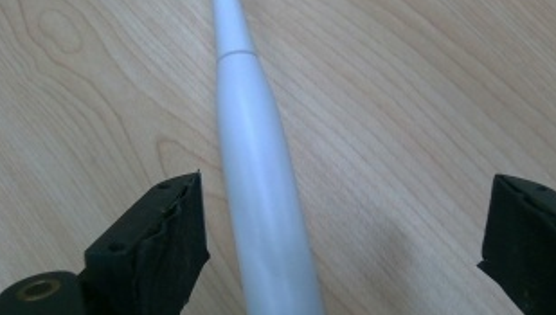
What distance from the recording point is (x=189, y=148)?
15.9cm

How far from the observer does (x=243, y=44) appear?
14.8 centimetres

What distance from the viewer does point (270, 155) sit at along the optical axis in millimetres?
138

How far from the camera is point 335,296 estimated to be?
14.2 cm

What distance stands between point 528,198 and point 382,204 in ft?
0.236

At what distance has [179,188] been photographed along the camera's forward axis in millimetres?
90

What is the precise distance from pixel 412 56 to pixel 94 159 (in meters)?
0.137

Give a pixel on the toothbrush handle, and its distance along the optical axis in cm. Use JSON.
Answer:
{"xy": [258, 179], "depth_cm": 13.5}

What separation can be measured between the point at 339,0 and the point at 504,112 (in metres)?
0.085

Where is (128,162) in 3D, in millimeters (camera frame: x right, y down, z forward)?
(-58, 2, 159)

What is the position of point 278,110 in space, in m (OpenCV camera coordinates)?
(0.000, -0.017, 0.146)

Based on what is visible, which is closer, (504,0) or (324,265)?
(324,265)

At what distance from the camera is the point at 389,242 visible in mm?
145

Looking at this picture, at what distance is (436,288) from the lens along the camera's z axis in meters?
0.140

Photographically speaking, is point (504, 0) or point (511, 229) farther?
point (504, 0)

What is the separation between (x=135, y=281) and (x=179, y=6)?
0.140 metres

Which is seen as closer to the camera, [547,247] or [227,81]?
[547,247]

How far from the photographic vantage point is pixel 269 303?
124 millimetres
